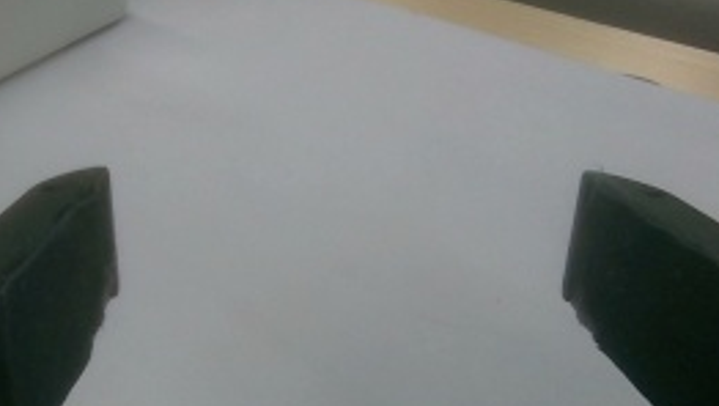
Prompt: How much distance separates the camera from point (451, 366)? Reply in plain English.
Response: The depth of point (451, 366) is 0.233 m.

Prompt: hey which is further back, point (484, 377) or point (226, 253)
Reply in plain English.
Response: Given point (484, 377) and point (226, 253), the farther one from the lens is point (226, 253).

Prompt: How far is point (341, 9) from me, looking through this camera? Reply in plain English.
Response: From the lens, point (341, 9) is about 0.435 m away.

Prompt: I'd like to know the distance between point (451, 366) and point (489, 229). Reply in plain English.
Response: Between point (451, 366) and point (489, 229), the distance is 0.074 m.

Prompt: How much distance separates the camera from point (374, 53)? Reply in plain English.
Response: The z-distance from the camera to point (374, 53) is 0.392 m.

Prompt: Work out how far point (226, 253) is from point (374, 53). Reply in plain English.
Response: In the real scene, point (226, 253) and point (374, 53) are separated by 0.187 m, point to point.

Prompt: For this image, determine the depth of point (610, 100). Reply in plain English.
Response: Point (610, 100) is at a depth of 0.357 m.

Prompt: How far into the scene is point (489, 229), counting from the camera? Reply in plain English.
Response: Point (489, 229) is at a depth of 0.283 m.

